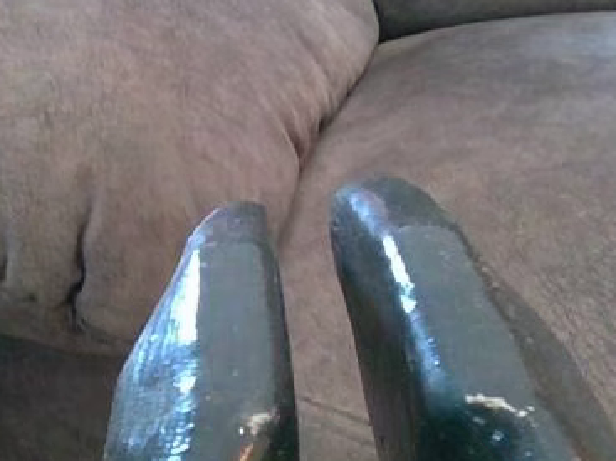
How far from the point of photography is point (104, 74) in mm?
225

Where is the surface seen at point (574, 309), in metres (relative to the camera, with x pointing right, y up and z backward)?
(0.096, -0.029, -0.254)

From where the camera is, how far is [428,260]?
0.071 m

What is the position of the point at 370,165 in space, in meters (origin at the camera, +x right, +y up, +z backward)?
(0.030, 0.033, -0.341)

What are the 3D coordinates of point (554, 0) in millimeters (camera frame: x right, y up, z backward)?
(216, 203, -621)

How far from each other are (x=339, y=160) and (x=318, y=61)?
0.272 feet

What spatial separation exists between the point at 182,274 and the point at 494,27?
1.778 feet

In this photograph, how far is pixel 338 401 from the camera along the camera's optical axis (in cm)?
24.7

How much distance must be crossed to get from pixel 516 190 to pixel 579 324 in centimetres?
7.3

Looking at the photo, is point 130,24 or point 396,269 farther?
point 130,24

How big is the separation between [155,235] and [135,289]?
0.061 ft

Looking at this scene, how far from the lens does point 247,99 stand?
0.286 m

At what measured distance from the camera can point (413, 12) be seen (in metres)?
0.642

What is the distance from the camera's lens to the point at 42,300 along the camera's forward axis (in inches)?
8.09

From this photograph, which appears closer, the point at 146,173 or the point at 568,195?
the point at 146,173

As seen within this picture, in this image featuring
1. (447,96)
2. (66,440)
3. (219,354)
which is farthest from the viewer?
(447,96)

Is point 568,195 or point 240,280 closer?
point 240,280

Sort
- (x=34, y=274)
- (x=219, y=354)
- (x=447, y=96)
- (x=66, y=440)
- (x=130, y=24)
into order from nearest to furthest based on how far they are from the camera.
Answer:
1. (x=219, y=354)
2. (x=34, y=274)
3. (x=130, y=24)
4. (x=66, y=440)
5. (x=447, y=96)

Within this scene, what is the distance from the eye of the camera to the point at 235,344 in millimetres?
62

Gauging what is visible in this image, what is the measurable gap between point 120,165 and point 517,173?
0.183 m

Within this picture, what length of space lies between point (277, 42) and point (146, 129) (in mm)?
146

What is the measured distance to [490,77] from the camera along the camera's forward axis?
0.418 metres

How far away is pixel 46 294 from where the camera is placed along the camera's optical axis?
20.4cm
